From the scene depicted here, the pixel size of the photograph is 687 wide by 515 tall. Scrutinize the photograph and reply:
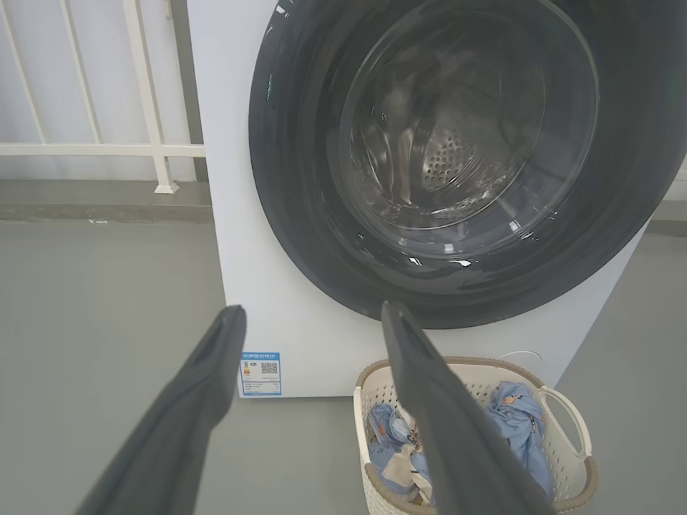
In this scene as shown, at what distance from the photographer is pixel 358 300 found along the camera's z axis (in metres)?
0.46

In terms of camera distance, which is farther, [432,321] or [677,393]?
[677,393]

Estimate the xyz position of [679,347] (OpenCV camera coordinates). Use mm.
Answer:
(792, 212, 826)

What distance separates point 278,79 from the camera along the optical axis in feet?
1.06

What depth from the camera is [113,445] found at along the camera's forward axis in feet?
1.68

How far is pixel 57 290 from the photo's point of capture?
32.52 inches

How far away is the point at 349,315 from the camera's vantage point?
1.695ft

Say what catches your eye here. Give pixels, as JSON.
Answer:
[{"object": "railing", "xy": [145, 86]}]

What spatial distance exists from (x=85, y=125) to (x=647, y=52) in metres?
1.30

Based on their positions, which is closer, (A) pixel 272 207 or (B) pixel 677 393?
(A) pixel 272 207

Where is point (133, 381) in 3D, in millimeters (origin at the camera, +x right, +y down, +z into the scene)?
(-392, 233, 623)

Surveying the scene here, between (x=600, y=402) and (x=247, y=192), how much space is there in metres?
0.75

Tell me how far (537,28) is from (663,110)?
15.9 cm

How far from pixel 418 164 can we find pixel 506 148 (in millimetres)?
111

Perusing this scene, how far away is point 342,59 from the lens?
1.110 feet

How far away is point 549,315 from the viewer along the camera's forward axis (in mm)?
559

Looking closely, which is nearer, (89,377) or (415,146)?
(415,146)

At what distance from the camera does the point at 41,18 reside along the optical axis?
820mm
